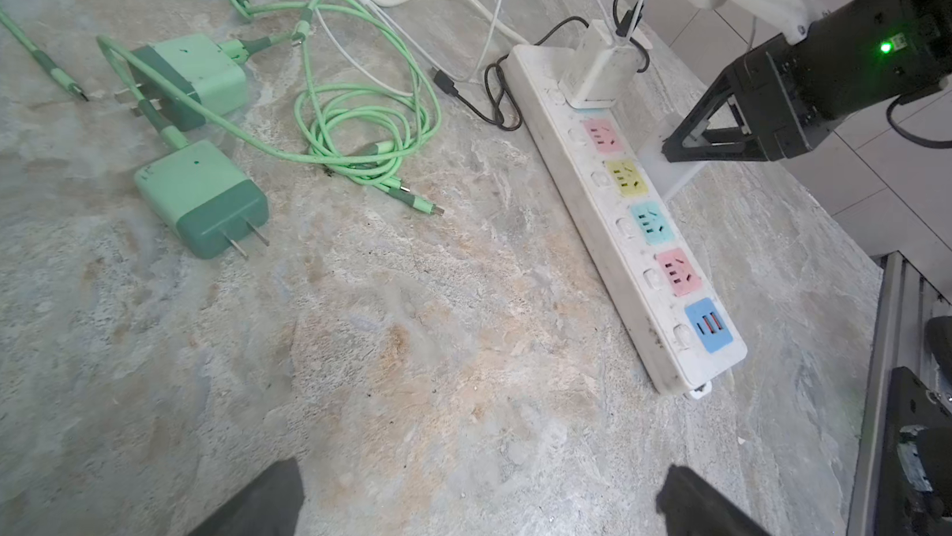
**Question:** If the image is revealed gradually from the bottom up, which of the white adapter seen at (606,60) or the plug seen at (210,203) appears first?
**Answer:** The plug

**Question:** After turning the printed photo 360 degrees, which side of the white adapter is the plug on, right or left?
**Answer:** Left

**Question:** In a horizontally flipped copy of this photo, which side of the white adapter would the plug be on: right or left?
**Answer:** Right

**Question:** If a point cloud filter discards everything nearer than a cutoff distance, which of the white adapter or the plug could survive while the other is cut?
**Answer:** The white adapter

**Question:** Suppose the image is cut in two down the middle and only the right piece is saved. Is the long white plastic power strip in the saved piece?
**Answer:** Yes

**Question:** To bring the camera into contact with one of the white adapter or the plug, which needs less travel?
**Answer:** The plug

